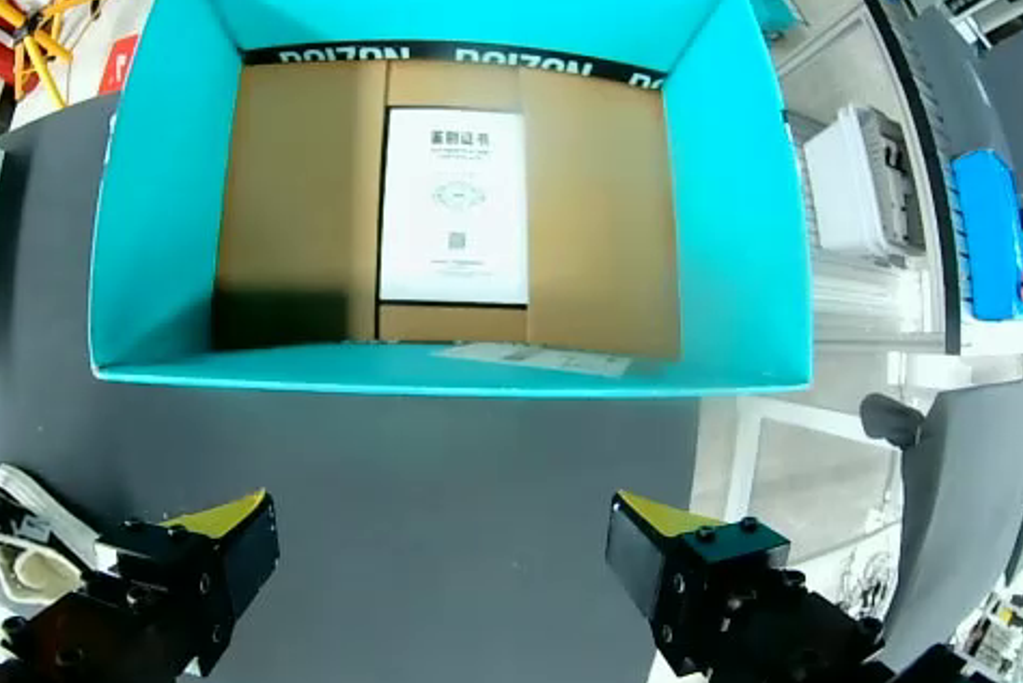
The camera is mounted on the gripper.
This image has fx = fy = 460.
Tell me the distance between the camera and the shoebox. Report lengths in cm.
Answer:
About 25.1 centimeters.
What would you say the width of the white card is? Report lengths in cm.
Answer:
Roughly 11.4 centimeters.
